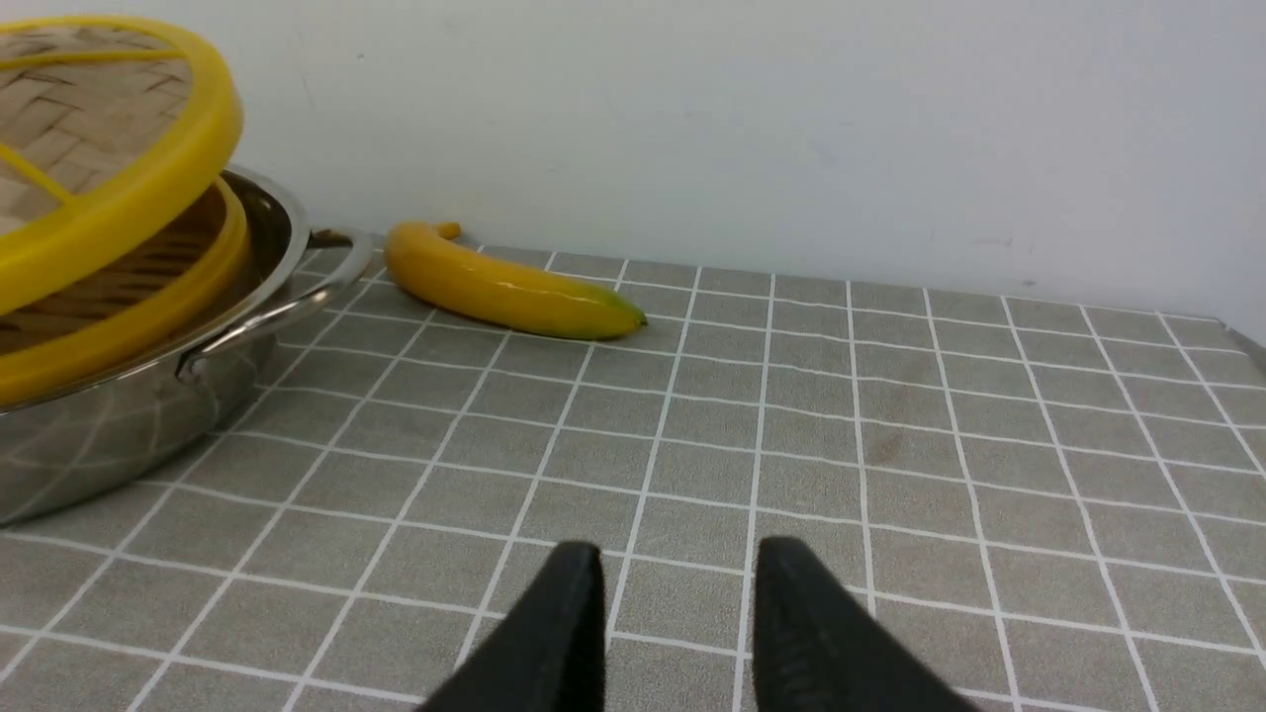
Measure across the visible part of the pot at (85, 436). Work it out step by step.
Actual span ≈ 16.8 cm
Edges: (13, 522), (302, 214)
Span in pixels = sqrt((302 - 13)^2 + (522 - 214)^2) = 422 px
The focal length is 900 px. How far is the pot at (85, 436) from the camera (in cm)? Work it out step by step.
Distance from the camera = focal length * actual span / span in pixels = 900 * 16.8 / 422 = 35.8 cm
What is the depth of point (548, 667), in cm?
8.3
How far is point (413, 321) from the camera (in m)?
0.50
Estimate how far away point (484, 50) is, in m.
0.51
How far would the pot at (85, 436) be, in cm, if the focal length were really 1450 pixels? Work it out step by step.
Distance from the camera = focal length * actual span / span in pixels = 1450 * 16.8 / 422 = 57.7 cm
